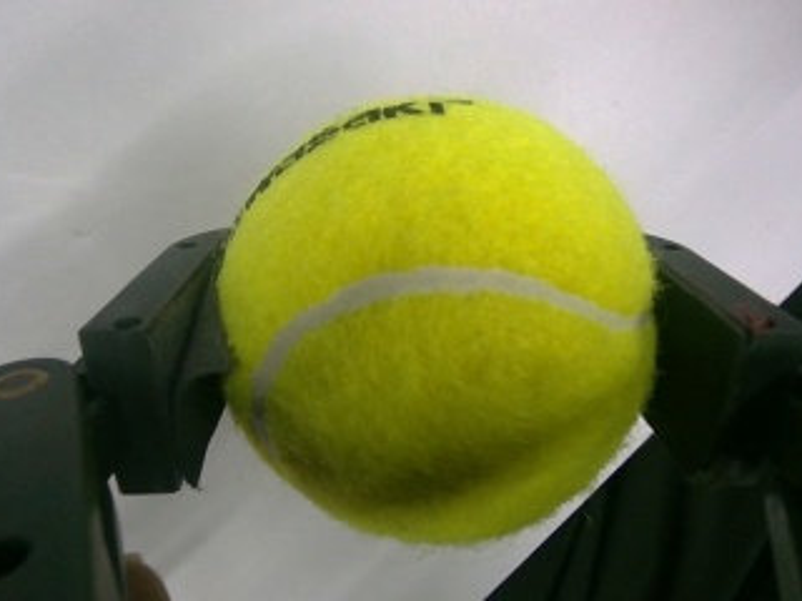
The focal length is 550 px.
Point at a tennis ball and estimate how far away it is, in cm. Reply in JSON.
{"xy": [437, 274], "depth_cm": 5.5}
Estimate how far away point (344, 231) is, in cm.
5.7
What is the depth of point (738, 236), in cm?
18.9
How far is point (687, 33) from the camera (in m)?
0.17
